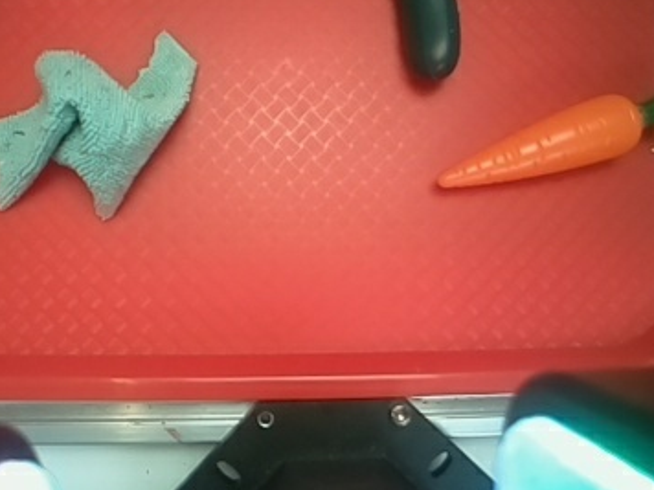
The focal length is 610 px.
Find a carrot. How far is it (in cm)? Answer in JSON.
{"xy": [548, 140], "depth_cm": 26.6}
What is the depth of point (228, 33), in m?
0.283
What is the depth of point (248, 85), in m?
0.281
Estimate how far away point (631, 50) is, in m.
0.288
